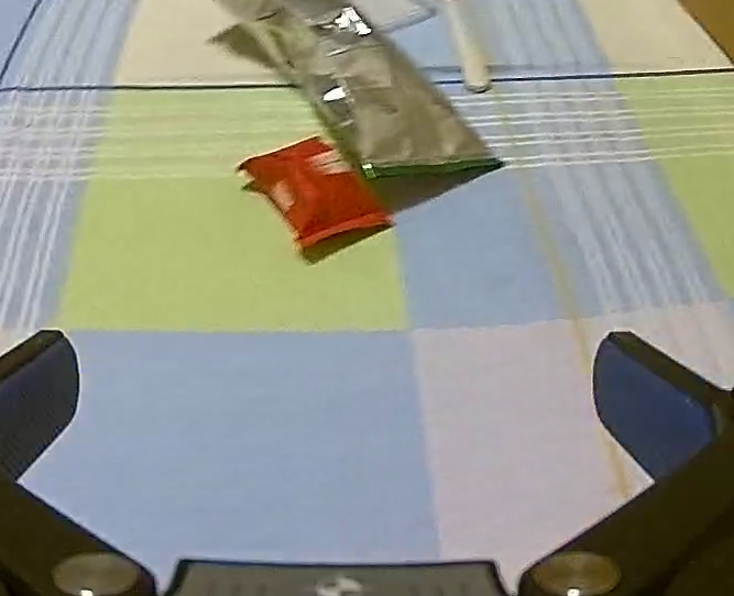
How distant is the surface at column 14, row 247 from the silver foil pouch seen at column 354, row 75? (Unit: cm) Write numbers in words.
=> eighteen centimetres
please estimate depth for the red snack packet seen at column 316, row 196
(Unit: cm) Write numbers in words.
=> thirty-six centimetres
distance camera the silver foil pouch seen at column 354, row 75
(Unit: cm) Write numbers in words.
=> thirty-seven centimetres
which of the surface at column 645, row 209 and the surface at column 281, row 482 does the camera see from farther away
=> the surface at column 645, row 209
